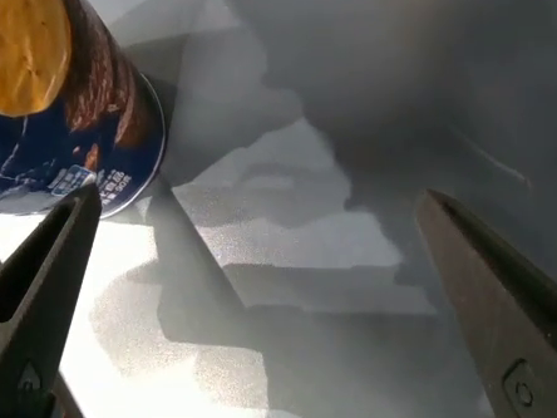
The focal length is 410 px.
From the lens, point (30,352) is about 7 centimetres away.
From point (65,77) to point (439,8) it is 15 centimetres.
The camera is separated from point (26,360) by 7 centimetres.
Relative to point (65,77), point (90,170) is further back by 2 centimetres.
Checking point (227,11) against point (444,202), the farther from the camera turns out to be point (227,11).
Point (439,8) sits 17 centimetres from the camera.
